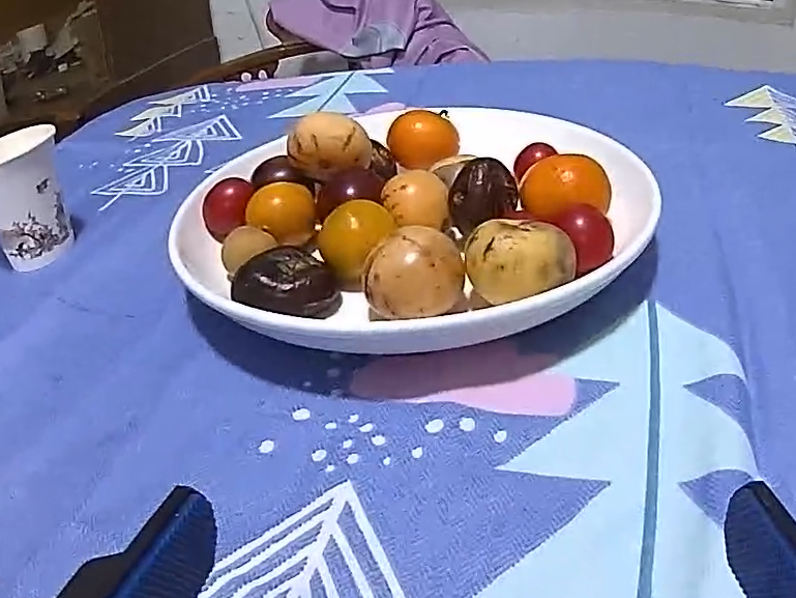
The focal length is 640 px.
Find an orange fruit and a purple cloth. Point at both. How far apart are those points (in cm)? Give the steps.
Orange fruit: pixel (563, 181), depth ≈ 30.2 cm
Purple cloth: pixel (367, 22), depth ≈ 109.5 cm
Offset in the image plane ≈ 53.4 cm
Depth offset = 109.5 − 30.2 = 79.3 cm
Total distance = √(offset in the image plane² + depth offset²) = √(53.4² + 79.3²) = 95.6 cm
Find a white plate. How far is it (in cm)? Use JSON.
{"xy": [500, 135], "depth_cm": 41.3}
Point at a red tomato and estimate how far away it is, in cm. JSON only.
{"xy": [224, 205], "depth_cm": 32.2}
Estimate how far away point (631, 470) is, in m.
0.214
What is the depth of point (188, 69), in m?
1.290
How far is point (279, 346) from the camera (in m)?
0.280
